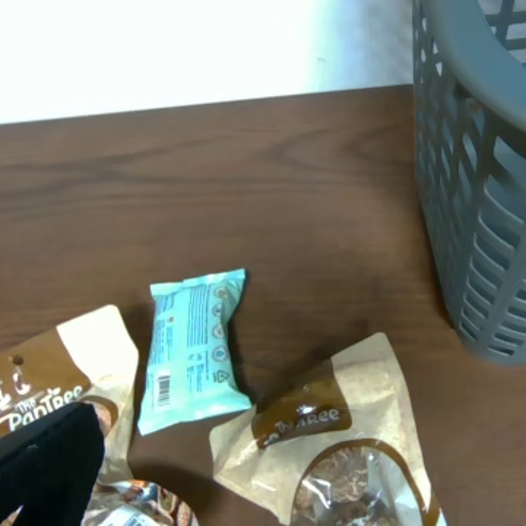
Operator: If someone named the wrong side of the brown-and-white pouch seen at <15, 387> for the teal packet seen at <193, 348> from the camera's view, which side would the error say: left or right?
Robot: left
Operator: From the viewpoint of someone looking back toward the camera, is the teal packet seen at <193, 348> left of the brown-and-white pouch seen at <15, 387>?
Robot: yes
